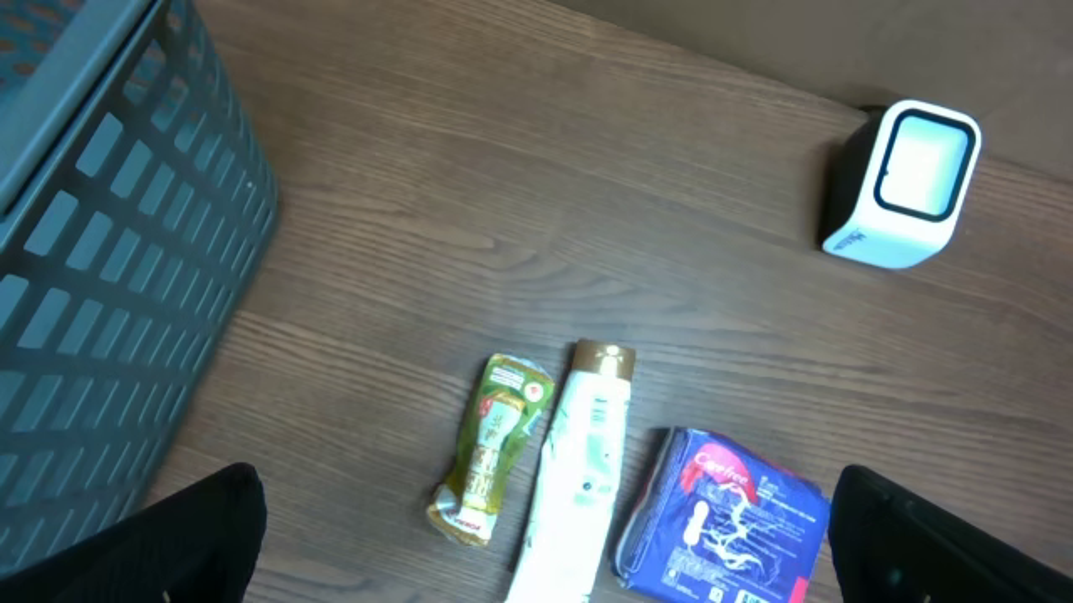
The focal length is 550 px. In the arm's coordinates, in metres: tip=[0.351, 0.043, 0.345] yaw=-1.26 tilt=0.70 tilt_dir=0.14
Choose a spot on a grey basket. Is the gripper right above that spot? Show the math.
Grey basket: at (101, 252)
Spot straight below the gripper: (478, 449)
Offset right in the picture ≈ -0.176 m
Offset up in the picture ≈ 0.088 m
Picture right, in the arm's axes = (cos(yaw), sin(yaw)) = (cos(-1.26), sin(-1.26)) = (0.306, -0.952)
Picture up, in the arm's axes = (-sin(yaw), cos(yaw)) = (0.952, 0.306)
Move = offset right × picture right + offset up × picture up = -0.176 × (0.306, -0.952) + 0.088 × (0.952, 0.306) = (0.030, 0.194) m
New position = tip + move = (0.351, 0.043) + (0.030, 0.194) = (0.381, 0.237) m
Distance to move = √(0.030² + 0.194²) = 0.196 m
Lined up (within 0.02 m)? 0.196 ≥ 0.02, so no
